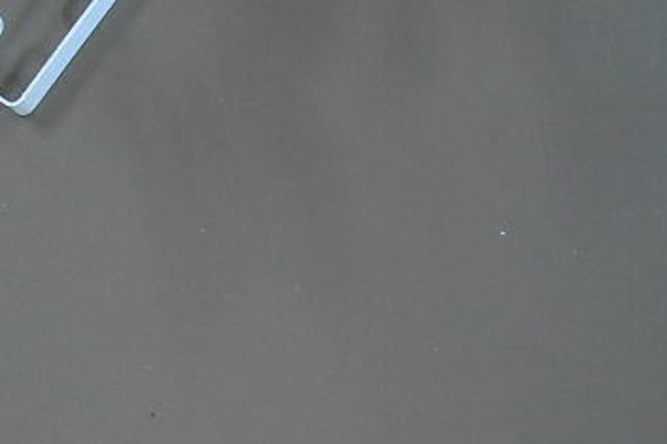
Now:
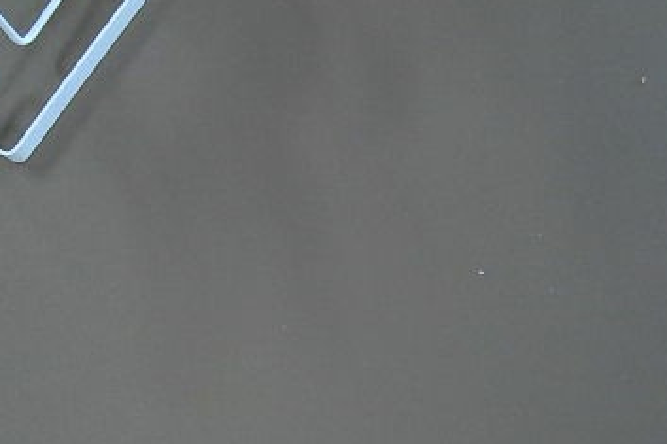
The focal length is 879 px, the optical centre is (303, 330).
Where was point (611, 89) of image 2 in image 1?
[640, 44]
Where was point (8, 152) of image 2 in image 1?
[13, 103]
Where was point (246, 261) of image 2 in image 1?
[259, 219]
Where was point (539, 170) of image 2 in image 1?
[564, 128]
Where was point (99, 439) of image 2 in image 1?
[105, 401]
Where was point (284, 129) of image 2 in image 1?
[300, 82]
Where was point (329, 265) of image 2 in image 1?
[345, 224]
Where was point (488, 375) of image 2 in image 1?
[508, 339]
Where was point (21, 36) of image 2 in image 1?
out of view
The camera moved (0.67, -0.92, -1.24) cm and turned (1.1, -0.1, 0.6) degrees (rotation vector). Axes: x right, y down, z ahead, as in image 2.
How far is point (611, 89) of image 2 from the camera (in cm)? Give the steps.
Same point in image 1: (640, 44)
Lens distortion: small
With the camera's turn undone = (640, 44) rotated by (-1.1, 0.1, -0.6) degrees = (637, 59)
Disparity in y = 59 - 89 = -30 px
Pixels from centre = 59 - 330 = -271 px
Depth = (focal length · move down - pixels from centre · move ahead) / disparity = (879 · (-0.92) - (-271) · (-1.24)) / (-30) = (-808.68 - 336.04) / (-30) = -1144.72 / (-30) = 38.2 cm
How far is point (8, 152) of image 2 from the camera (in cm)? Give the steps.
Same point in image 1: (13, 103)
Lens distortion: small
With the camera's turn undone = (13, 103) rotated by (-1.1, 0.1, -0.6) degrees = (14, 124)
Disparity in y = 124 - 152 = -28 px
Pixels from centre = 124 - 330 = -206 px
Depth = (focal length · move down - pixels from centre · move ahead) / disparity = (879 · (-0.92) - (-206) · (-1.24)) / (-28) = (-808.68 - 255.44) / (-28) = -1064.12 / (-28) = 38.0 cm
